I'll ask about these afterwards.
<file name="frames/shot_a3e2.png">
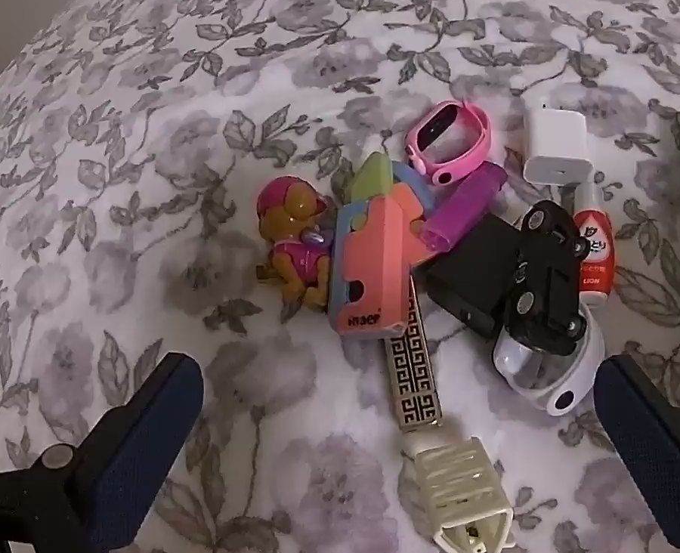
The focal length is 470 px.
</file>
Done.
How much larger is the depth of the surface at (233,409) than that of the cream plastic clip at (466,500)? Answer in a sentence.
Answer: In this image, the surface at (233,409) is behind the cream plastic clip at (466,500) by roughly 85 millimetres.
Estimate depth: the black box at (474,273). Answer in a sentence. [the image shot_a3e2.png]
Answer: The estimated depth of the black box at (474,273) from the camera is 221 millimetres.
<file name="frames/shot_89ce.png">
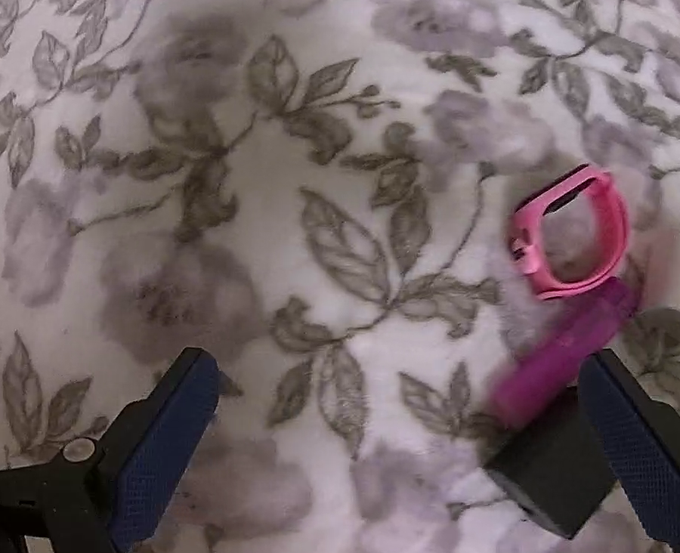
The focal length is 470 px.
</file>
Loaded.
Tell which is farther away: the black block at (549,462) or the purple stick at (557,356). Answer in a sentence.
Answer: Between the black block at (549,462) and the purple stick at (557,356), the greater distance from the camera belongs to the purple stick.
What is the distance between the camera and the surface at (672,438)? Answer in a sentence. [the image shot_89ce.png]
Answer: The surface at (672,438) appears at a camera distance of 68 millimetres.
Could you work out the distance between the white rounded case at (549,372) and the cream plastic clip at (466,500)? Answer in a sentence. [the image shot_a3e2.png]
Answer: The segment joining the white rounded case at (549,372) and the cream plastic clip at (466,500) has a length of 68 millimetres.
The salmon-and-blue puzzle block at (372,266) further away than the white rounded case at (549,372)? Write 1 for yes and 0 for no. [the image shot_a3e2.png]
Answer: 1
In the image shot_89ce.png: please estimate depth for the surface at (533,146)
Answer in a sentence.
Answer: In camera coordinates, the surface at (533,146) has a depth of 205 millimetres.
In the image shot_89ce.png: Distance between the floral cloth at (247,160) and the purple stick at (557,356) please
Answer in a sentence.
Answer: The distance of the floral cloth at (247,160) from the purple stick at (557,356) is about 158 millimetres.
